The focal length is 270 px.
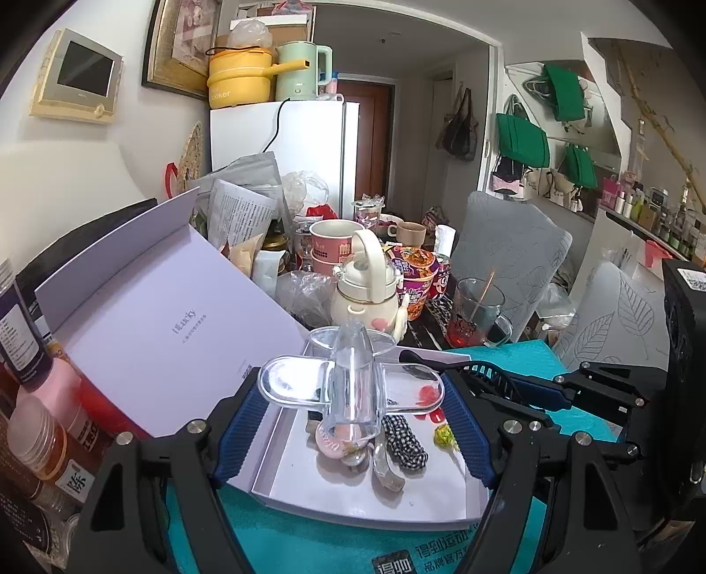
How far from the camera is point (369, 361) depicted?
0.11 metres

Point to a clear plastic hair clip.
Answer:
(353, 380)

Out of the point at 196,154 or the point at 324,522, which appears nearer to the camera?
the point at 324,522

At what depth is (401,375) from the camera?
0.361 ft

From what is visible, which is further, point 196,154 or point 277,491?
point 196,154

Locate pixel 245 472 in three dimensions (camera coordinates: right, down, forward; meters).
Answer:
(-0.094, 0.154, 0.191)

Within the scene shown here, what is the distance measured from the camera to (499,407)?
0.424ft

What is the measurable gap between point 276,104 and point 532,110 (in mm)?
1918

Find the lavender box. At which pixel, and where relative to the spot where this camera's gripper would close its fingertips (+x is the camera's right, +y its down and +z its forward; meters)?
(375, 508), offset (0.025, 0.182, 0.088)

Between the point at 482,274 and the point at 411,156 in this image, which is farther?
the point at 411,156

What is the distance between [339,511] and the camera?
0.703 ft

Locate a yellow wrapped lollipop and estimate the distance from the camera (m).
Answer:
(444, 437), 0.271 m

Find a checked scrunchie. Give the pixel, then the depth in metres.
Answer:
[404,439], 0.266 metres

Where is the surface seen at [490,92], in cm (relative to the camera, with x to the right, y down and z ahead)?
(94.5, -139.5, 125.5)

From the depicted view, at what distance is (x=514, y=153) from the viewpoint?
4.307 feet

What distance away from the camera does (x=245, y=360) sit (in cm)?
25.8

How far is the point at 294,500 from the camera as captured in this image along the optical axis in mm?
221

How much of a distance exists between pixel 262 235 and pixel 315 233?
0.12 metres

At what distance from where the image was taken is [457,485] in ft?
0.77

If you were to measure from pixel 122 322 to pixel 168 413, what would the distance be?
0.293 feet

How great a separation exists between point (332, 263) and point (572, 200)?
2.44 m

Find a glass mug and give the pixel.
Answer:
(477, 314)

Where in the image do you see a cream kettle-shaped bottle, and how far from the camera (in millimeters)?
(366,292), 333 millimeters
